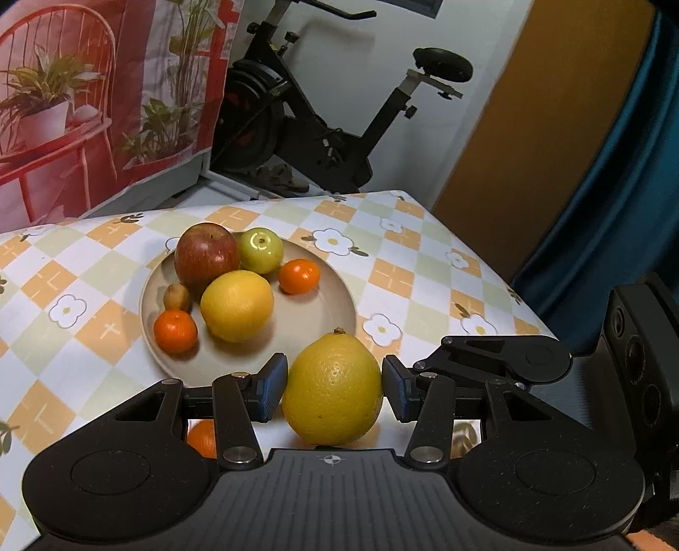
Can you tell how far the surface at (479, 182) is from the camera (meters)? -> 0.742 meters, roughly.
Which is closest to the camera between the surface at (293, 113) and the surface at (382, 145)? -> The surface at (293, 113) is closer to the camera.
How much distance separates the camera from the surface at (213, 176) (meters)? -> The camera is 1.241 meters from the surface at (213, 176).
